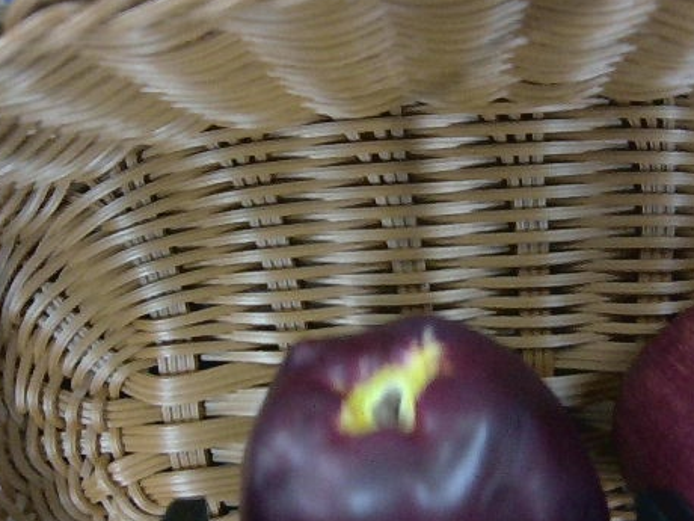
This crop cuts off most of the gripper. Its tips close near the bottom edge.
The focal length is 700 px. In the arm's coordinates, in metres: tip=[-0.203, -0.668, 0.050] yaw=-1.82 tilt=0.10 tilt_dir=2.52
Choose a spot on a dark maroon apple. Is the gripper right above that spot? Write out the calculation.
Dark maroon apple: at (424, 500)
Spot straight below the gripper: (418, 511)
Offset right in the image ≈ 0.000 m
Offset up in the image ≈ 0.016 m
Image right, in the arm's axes = (cos(yaw), sin(yaw)) = (cos(-1.82), sin(-1.82)) = (-0.247, -0.969)
Image up, in the arm's axes = (-sin(yaw), cos(yaw)) = (0.969, -0.247)
Move = offset right * image right + offset up * image up = 0.000 * (-0.247, -0.969) + 0.016 * (0.969, -0.247) = (0.016, -0.004) m
Goal = tip + move = (-0.203, -0.668) + (0.016, -0.004) = (-0.187, -0.672) m
Length of the move = sqrt(0.016^2 + (-0.004)^2) = 0.016 m
Lined up (within 0.02 m)? 0.016 < 0.02, so yes
